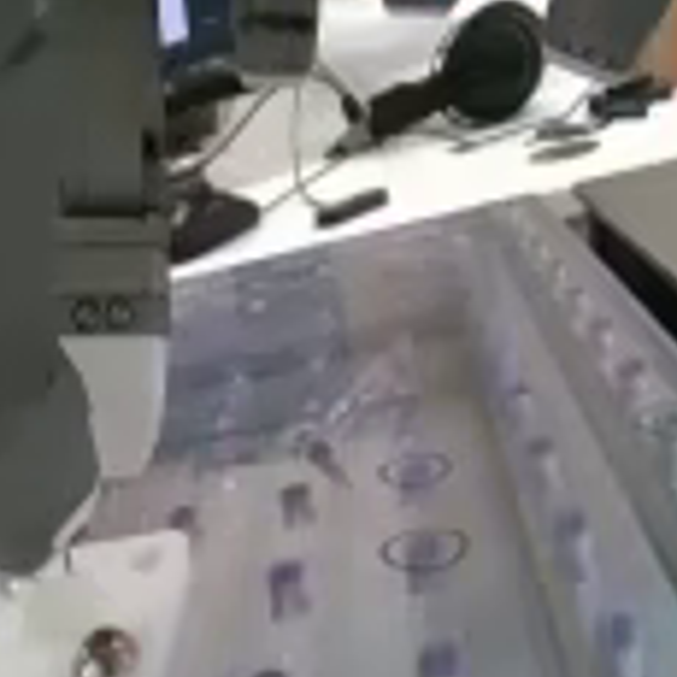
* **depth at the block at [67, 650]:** 0.13 m.
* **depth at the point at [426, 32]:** 1.00 m.
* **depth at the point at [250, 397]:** 0.23 m.
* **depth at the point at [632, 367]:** 0.19 m.
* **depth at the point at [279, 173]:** 0.97 m.
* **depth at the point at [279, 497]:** 0.18 m.
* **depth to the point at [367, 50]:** 1.00 m.
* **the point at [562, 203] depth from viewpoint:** 0.63 m.
